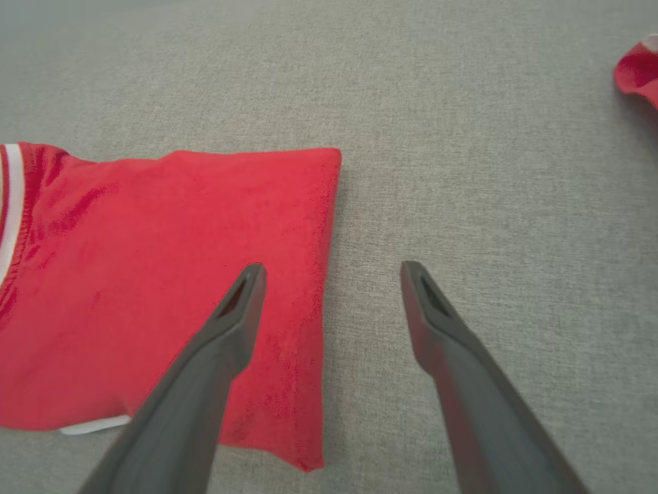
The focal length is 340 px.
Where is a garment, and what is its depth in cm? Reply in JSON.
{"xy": [155, 274], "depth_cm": 17.5}
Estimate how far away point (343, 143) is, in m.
0.21
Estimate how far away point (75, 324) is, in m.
0.17
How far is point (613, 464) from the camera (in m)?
0.13
